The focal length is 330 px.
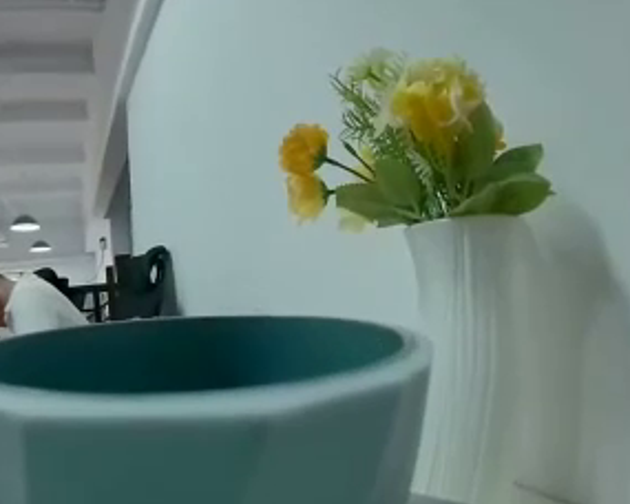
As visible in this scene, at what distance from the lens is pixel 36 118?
313.5cm

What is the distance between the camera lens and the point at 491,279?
0.662 ft

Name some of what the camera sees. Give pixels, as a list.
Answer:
- cup [189, 494]

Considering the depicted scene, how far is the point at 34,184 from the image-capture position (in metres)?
3.514

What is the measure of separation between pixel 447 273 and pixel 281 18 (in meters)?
0.578

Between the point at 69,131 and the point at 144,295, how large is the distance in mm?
4045

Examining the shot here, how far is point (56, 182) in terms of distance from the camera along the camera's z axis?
3.709 m

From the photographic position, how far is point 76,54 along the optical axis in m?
2.759

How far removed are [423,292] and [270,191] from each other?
451 mm

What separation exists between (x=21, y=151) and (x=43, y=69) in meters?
1.354

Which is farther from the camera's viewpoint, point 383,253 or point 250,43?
point 250,43

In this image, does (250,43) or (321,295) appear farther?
(250,43)

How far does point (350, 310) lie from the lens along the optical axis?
47.4cm

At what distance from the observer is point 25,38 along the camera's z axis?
88.41 inches

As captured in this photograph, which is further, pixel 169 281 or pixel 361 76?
pixel 169 281

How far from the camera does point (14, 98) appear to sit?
281.6cm

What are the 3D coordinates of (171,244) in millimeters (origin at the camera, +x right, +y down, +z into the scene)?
(-517, -39, 1149)

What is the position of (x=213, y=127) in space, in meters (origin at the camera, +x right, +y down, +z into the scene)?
(-0.244, -0.328, 0.824)
